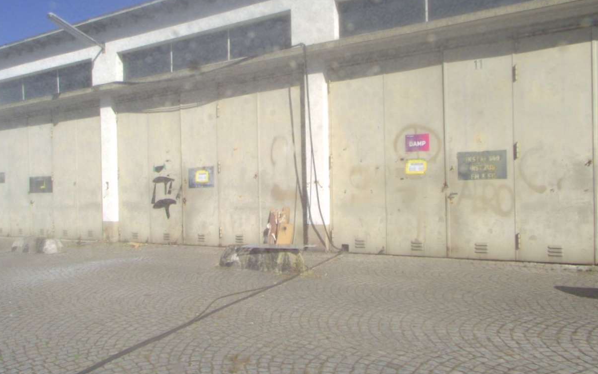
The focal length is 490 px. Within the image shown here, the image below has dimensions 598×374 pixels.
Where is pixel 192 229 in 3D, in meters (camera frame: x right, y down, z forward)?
(-2.54, 0.97, 11.41)

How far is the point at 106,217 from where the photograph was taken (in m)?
12.5

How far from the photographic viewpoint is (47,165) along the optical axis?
45.4 feet

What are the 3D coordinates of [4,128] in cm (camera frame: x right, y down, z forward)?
(-939, -178, 1479)

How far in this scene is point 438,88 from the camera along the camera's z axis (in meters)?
8.93

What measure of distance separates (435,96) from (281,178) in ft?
11.2

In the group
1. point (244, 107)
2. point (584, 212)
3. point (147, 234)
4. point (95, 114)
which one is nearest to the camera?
point (584, 212)

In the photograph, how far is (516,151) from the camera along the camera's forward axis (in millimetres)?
8426

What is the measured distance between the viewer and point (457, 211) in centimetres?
882

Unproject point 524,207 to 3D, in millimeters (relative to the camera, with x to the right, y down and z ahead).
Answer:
(3649, 323, 8386)

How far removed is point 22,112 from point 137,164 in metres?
5.16

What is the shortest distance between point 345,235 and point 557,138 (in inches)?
153

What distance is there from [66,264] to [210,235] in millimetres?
3343

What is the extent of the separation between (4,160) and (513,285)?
14.8m

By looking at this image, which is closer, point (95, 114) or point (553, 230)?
point (553, 230)

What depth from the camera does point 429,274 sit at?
7.51 m

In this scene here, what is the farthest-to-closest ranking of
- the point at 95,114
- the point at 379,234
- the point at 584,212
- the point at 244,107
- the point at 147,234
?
the point at 95,114 → the point at 147,234 → the point at 244,107 → the point at 379,234 → the point at 584,212

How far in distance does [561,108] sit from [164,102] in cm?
830

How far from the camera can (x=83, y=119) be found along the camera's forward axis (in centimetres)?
1312

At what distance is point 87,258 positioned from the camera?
31.9 ft

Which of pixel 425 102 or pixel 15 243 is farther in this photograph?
pixel 15 243

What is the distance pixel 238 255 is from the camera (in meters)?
7.97

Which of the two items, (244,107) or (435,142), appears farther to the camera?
(244,107)
